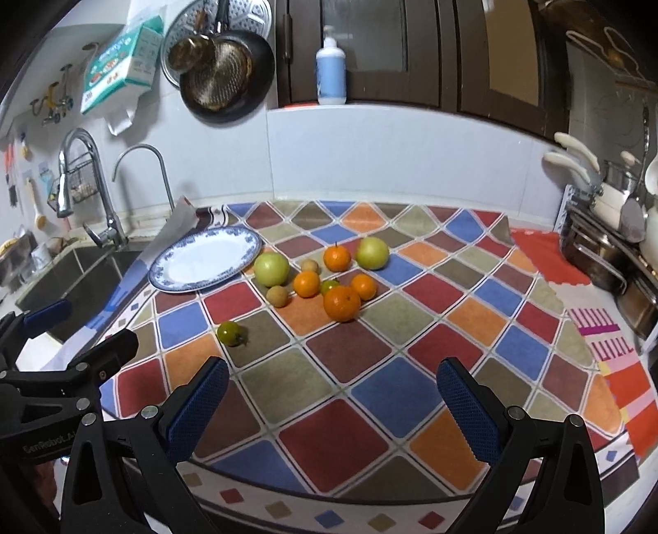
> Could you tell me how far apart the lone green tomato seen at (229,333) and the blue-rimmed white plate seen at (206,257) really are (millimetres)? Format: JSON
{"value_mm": 231}
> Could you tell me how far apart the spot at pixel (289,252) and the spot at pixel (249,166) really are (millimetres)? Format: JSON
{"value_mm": 251}
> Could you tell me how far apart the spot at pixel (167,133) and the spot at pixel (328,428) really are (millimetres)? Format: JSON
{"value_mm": 692}
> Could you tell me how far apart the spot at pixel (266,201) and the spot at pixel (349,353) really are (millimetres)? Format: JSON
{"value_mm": 405}
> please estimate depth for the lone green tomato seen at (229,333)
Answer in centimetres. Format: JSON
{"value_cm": 25.8}
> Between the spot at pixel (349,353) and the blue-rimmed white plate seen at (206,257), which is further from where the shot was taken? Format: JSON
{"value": "blue-rimmed white plate seen at (206,257)"}
